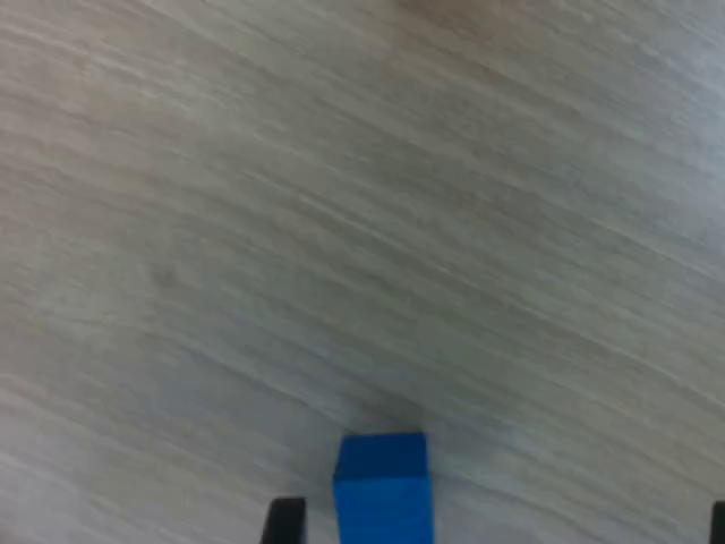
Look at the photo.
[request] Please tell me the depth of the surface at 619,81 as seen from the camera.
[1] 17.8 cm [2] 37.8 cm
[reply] 1
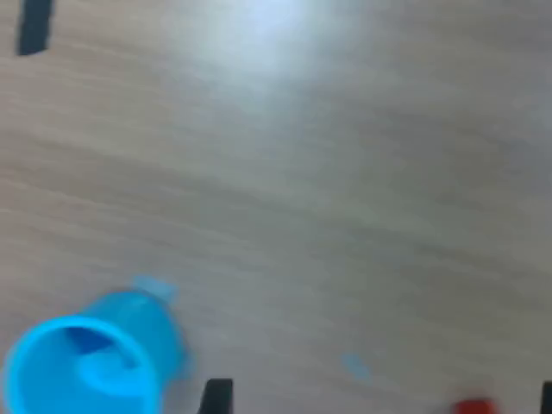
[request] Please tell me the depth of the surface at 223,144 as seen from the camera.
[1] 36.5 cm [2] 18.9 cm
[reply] 1
